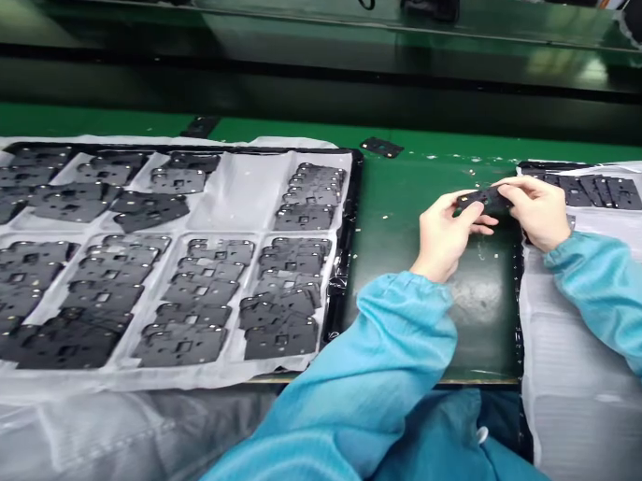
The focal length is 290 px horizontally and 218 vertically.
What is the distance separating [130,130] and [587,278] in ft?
2.519

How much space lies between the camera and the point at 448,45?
0.751m

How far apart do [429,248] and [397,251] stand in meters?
0.089

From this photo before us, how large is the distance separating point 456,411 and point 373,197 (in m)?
0.365

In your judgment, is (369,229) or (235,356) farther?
(369,229)

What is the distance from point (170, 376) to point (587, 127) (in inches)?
51.87

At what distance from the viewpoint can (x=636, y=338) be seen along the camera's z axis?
0.212m

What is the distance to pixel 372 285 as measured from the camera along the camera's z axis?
32.9cm

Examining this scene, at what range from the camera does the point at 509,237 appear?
0.357 metres

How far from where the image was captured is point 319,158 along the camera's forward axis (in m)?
0.482

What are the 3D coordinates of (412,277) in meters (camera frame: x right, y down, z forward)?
(0.089, 0.053, 0.299)

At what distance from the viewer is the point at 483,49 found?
705mm

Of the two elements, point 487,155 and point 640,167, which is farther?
point 487,155

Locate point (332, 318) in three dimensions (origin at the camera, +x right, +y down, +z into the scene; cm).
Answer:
(1.7, 11.5, 36.7)

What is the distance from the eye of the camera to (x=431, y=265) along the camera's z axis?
30.2cm

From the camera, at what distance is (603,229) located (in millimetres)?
288

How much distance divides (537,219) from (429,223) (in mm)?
123

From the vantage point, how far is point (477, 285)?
1.138ft

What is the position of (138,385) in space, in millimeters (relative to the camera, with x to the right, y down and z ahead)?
(-152, 175, 394)

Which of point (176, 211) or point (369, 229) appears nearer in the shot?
point (369, 229)

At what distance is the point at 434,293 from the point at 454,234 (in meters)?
0.083
